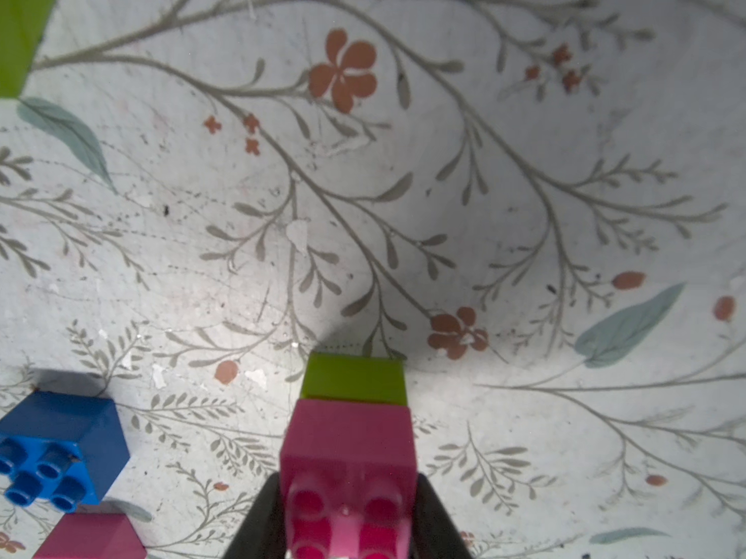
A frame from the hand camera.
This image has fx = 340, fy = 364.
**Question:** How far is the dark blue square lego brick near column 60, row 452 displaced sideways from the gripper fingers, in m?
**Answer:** 0.099 to the left

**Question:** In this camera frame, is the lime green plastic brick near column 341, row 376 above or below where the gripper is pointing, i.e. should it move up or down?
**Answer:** up

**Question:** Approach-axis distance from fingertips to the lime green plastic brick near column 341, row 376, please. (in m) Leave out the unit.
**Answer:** 0.020

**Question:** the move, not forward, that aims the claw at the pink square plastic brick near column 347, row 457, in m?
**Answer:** 0.002 to the left; 0.022 up

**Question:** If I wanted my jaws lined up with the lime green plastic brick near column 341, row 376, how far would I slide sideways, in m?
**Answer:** 0.004 to the left

